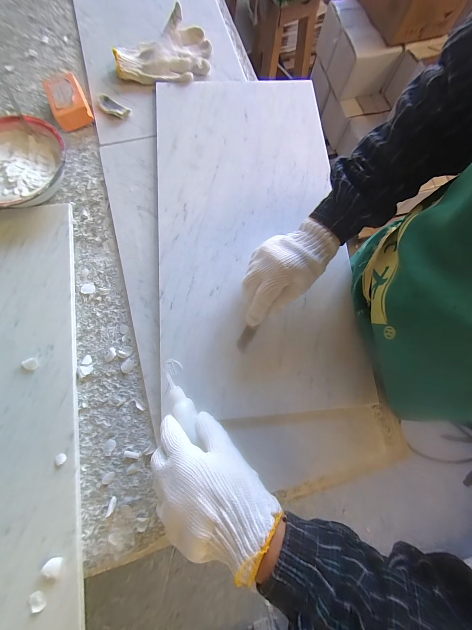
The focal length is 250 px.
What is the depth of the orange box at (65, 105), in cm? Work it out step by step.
Edges: (56, 74), (79, 129)
Actual size ≈ 10.8 cm
Size in the image = √((79 − 56)² + (129 − 74)²) = 60 px
Depth = focal length × actual size ÷ size in the image = 250 × 10.8 ÷ 60 = 45.0 cm
